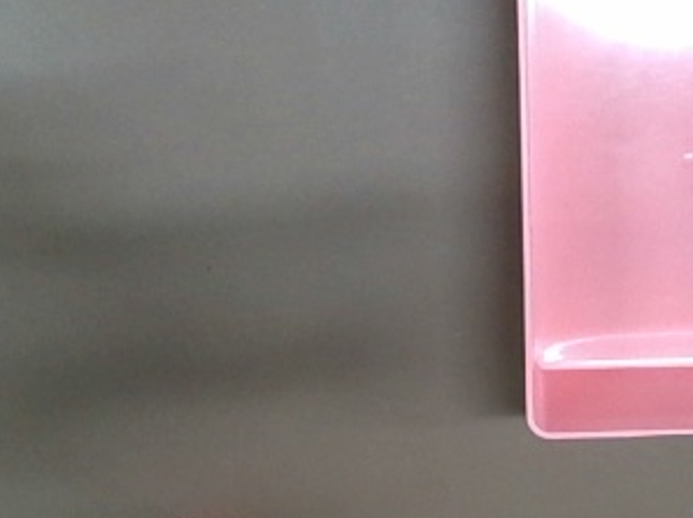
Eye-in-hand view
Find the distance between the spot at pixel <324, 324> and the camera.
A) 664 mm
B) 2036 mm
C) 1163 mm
A

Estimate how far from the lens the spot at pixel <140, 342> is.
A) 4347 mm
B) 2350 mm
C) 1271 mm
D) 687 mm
D

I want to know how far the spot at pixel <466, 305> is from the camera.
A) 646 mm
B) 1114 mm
A

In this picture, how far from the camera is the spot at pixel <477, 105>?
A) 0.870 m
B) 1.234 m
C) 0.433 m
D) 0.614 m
D

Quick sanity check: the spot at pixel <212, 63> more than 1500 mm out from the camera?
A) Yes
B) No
B

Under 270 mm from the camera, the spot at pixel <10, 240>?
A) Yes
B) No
B

